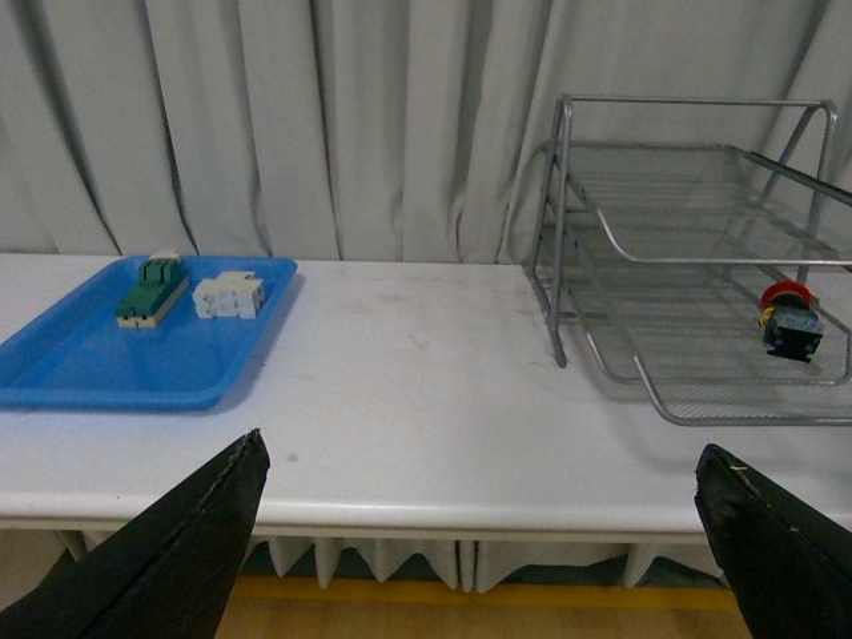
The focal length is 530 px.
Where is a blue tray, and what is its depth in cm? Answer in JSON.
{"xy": [72, 358], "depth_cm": 58.3}
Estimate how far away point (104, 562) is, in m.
0.067
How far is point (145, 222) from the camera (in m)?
0.781
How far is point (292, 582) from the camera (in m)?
1.171
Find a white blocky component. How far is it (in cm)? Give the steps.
Pixel: (234, 293)
Edge pixels: (192, 295), (265, 295)
Span in pixels = 265 − 192 = 73 px
True span ≈ 8.6 cm
Depth = focal length × true span ÷ span in pixels = 530 × 8.6 ÷ 73 = 62.4 cm
